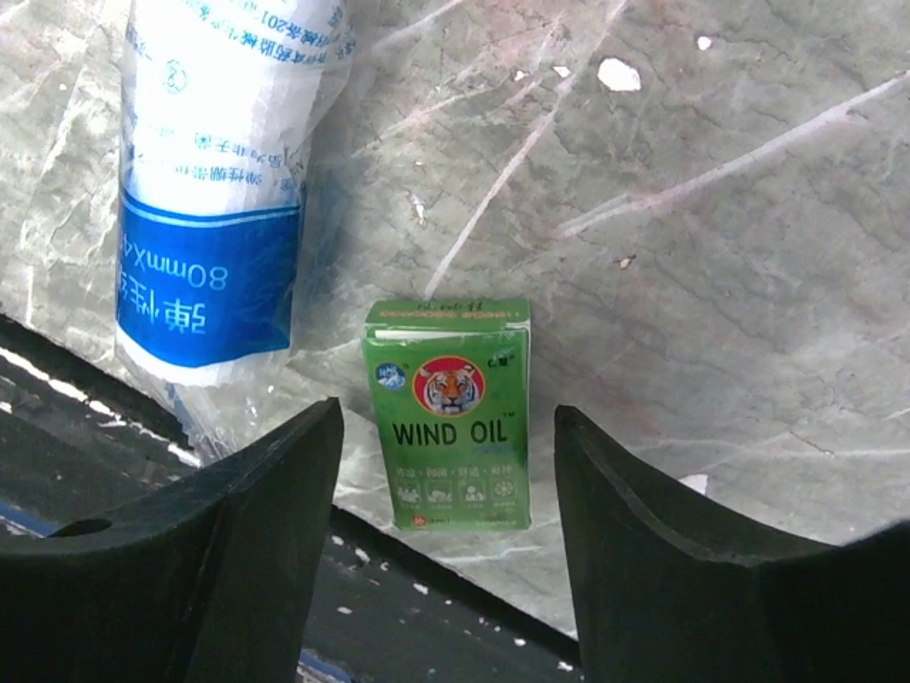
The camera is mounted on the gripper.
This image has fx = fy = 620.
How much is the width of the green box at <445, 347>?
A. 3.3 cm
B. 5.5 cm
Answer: A
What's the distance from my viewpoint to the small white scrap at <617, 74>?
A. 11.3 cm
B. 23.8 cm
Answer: A
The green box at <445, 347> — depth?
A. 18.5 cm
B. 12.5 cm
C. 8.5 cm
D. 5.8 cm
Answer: B
